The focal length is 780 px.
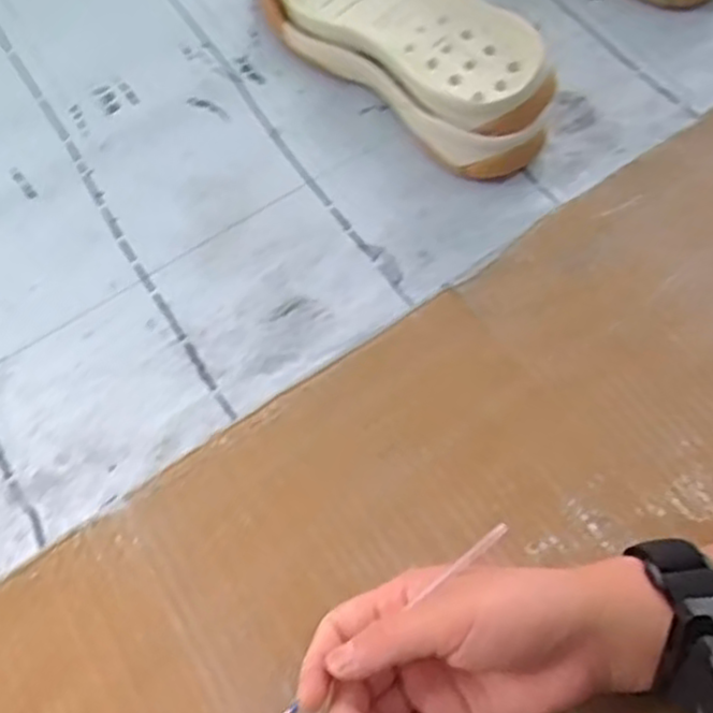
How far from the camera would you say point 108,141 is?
0.544 metres

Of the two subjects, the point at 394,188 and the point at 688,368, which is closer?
the point at 688,368

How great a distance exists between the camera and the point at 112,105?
558 mm

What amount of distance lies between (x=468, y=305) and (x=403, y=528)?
0.129 meters

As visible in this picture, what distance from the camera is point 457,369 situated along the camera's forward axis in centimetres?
42.9

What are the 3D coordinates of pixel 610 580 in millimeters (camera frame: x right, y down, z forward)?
(105, 92, 338)

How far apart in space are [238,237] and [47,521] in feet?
0.680

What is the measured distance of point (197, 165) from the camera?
53.2cm

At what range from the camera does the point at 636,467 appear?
413 millimetres

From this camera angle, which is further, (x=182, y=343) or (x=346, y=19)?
(x=346, y=19)

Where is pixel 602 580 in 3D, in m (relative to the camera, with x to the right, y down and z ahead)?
(0.101, 0.092, 0.338)

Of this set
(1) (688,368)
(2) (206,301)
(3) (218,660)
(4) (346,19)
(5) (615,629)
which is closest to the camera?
(5) (615,629)

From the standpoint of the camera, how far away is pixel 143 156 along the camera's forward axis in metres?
0.539

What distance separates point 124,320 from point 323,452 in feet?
0.537

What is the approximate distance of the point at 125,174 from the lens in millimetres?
529

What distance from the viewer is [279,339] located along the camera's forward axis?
47.7 centimetres

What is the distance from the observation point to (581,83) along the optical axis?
56.1 cm

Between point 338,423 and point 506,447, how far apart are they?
0.088m

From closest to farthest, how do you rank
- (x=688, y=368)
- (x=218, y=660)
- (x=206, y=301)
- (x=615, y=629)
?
1. (x=615, y=629)
2. (x=218, y=660)
3. (x=688, y=368)
4. (x=206, y=301)

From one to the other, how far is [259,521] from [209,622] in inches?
2.05

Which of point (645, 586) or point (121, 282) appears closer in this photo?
point (645, 586)

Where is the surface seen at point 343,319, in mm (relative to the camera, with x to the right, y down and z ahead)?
(-9, -23, 479)

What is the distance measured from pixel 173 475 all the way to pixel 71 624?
84 millimetres
